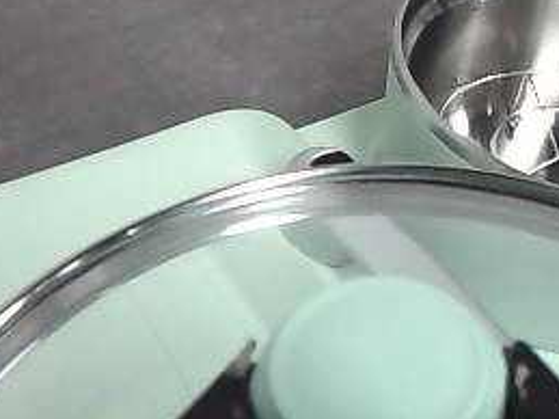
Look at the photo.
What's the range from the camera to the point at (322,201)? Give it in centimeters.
About 19.3 cm.
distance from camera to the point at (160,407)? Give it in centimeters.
Approximately 32.8 cm.
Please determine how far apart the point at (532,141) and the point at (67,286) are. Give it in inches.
Around 11.3 in.
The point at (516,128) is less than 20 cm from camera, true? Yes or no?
no
